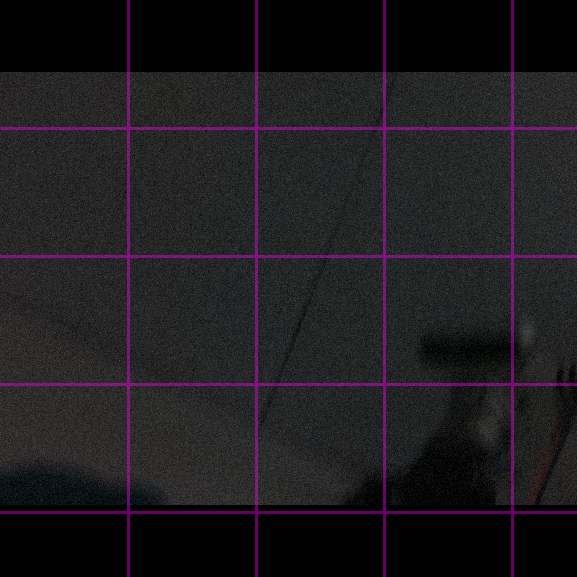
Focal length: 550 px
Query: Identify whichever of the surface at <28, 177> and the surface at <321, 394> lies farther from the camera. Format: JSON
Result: {"value": "surface at <28, 177>"}
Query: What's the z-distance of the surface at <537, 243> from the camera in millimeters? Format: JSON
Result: {"value_mm": 797}
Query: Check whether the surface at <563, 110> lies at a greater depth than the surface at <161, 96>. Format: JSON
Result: {"value": false}
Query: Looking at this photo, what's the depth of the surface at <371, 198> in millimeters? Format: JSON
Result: {"value_mm": 864}
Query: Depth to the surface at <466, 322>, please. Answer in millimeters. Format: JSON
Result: {"value_mm": 819}
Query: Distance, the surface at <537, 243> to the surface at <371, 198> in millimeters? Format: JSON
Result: {"value_mm": 249}
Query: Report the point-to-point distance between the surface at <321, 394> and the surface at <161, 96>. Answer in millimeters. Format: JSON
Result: {"value_mm": 583}
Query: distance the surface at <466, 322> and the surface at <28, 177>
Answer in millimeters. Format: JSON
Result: {"value_mm": 824}
